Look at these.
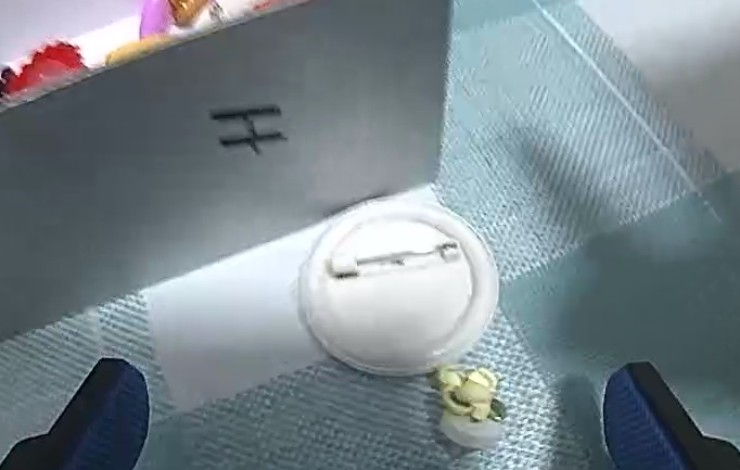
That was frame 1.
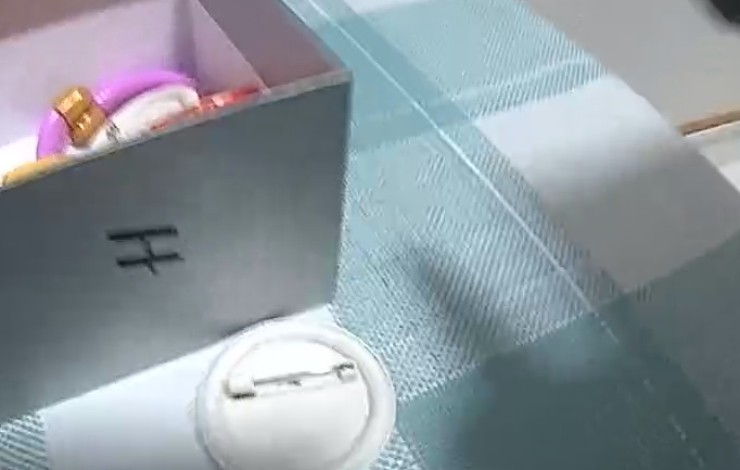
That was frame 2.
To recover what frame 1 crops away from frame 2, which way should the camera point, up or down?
up

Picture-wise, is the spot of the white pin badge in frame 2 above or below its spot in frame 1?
below

